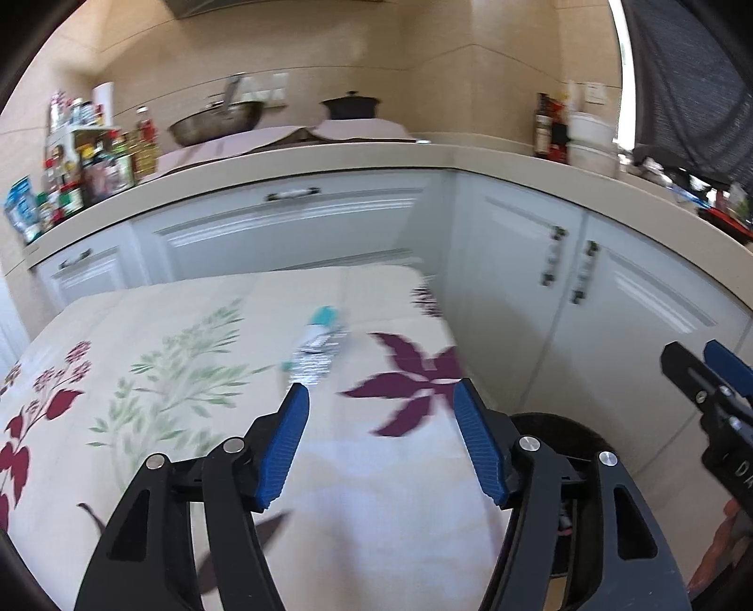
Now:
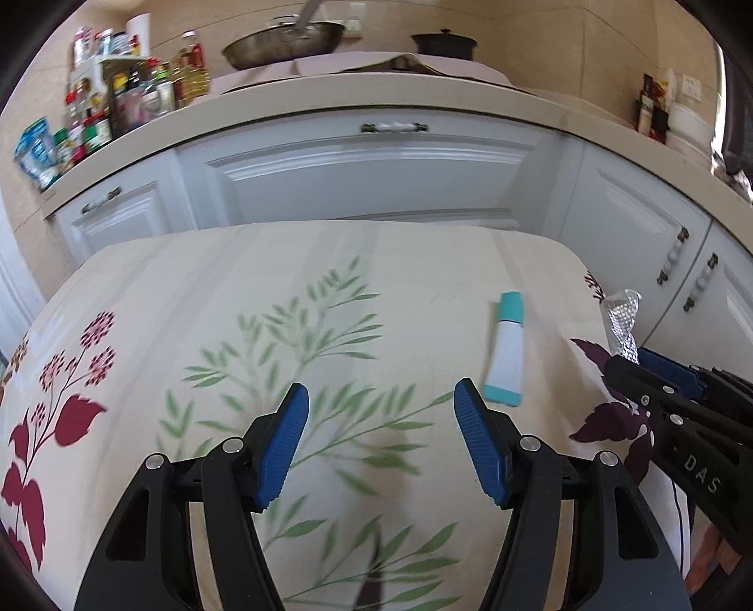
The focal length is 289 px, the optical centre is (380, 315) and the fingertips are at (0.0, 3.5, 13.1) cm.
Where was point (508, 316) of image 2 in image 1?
[315, 321]
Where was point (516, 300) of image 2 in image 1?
[325, 311]
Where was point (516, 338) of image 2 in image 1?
[317, 335]
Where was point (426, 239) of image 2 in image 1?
[289, 281]
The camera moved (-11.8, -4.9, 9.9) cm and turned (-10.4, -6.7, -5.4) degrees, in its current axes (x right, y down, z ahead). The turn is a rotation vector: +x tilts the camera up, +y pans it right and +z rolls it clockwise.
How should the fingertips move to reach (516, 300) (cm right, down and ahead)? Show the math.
In image 1: (325, 311)
Lens distortion: too large to triangulate
Estimated depth: about 19.3 cm
Right of the camera: about 9.8 cm
Down from the camera: about -1.1 cm
From the fingertips = (right, down, depth) - fingertips = (9.8, -1.1, 19.3) - (0.0, 3.5, 13.1) = (9.8, -4.6, 6.2) cm
Between the fingers? no
